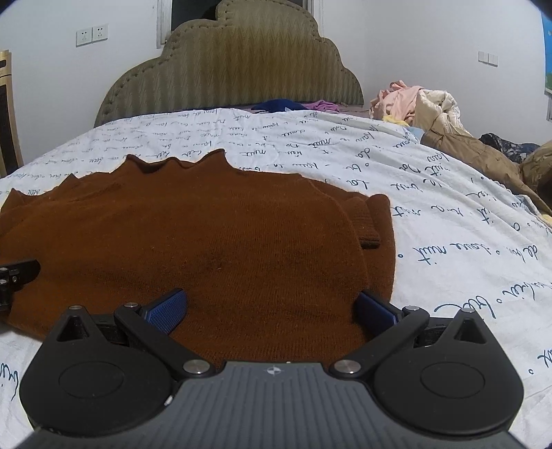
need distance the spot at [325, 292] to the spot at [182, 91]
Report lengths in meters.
1.390 m
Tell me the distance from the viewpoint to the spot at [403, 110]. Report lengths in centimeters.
87.3 cm
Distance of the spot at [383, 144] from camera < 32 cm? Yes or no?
No
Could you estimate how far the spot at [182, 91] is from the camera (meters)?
1.173 m
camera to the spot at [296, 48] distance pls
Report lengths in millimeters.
1441 mm
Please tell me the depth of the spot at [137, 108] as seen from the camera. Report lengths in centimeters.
106.9 cm
